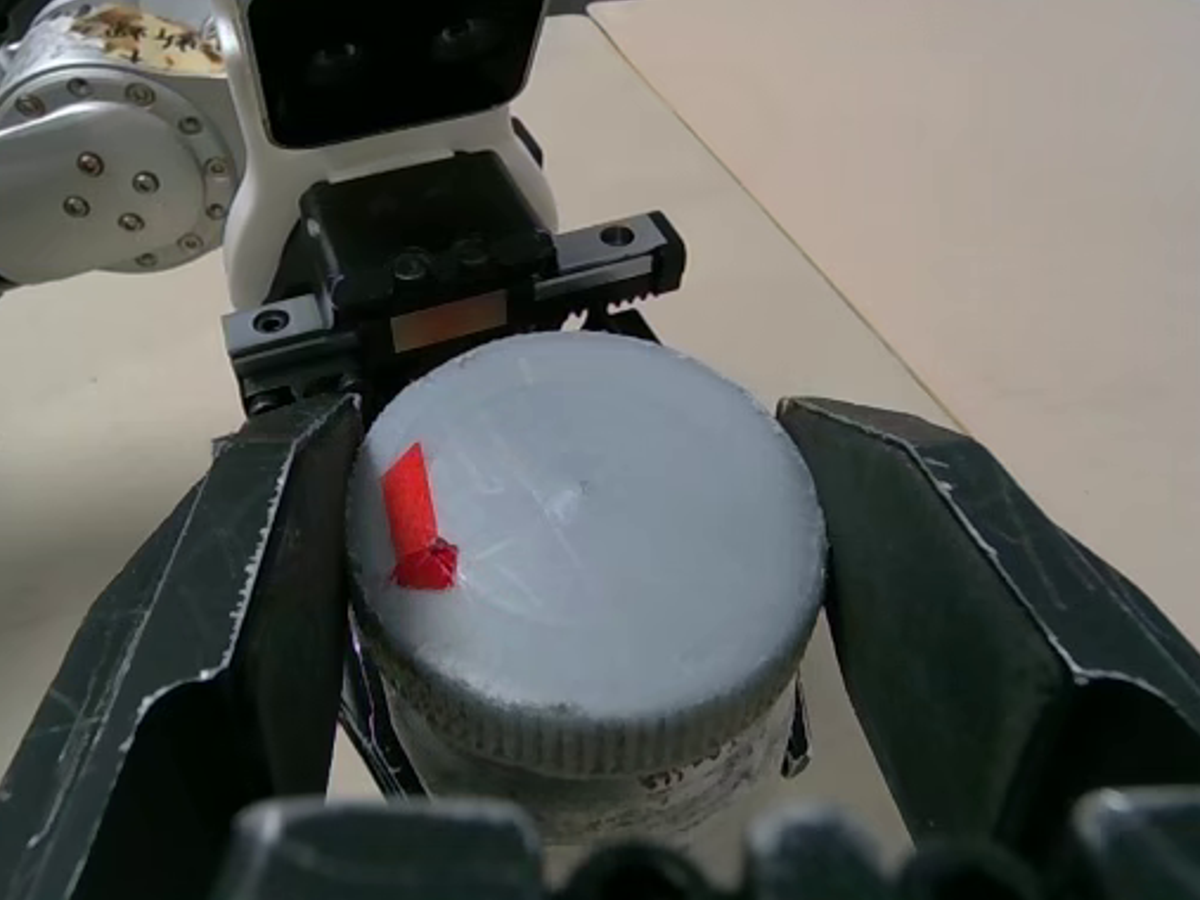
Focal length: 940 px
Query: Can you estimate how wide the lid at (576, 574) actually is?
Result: about 4.2cm
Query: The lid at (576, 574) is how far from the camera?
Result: about 8.3cm
